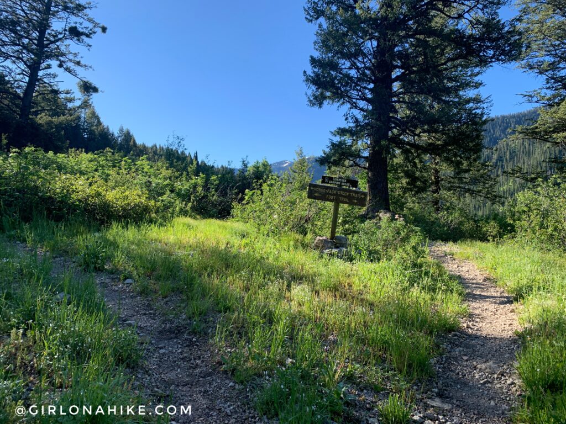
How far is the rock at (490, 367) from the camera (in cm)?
310.4
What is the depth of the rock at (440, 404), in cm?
257.4
